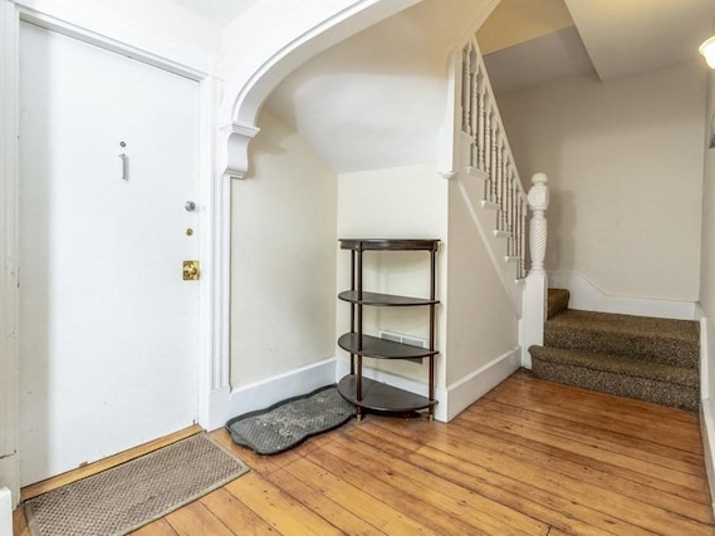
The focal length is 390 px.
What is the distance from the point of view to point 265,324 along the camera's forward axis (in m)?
2.21

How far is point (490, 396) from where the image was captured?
8.34 ft

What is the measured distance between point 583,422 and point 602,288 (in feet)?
6.06

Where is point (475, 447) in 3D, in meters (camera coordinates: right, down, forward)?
(0.58, 0.88, 1.90)

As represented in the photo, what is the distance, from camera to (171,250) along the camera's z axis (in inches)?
74.0

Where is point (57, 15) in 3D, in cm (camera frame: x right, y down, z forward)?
(-115, -97, 147)

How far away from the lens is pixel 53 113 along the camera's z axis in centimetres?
151

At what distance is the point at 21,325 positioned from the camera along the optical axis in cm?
146

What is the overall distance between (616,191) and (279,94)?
313 cm

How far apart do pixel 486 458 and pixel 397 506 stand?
558 mm

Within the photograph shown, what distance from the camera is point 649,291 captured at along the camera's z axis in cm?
337

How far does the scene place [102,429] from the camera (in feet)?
5.59

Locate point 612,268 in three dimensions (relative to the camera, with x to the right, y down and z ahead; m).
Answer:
(2.32, 0.00, 3.53)

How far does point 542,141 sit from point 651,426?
278 centimetres

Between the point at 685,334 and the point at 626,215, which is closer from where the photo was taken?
the point at 685,334

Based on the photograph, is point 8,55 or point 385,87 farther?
point 385,87

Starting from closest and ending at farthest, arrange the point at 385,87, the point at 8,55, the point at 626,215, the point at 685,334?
the point at 8,55 < the point at 385,87 < the point at 685,334 < the point at 626,215

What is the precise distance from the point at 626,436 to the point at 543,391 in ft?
2.07

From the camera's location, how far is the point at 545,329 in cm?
305

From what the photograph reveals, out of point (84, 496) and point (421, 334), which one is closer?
point (84, 496)

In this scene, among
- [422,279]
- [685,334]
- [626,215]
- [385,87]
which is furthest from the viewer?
[626,215]

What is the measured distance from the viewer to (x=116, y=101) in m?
1.67

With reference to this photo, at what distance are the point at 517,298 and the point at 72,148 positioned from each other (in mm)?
2917
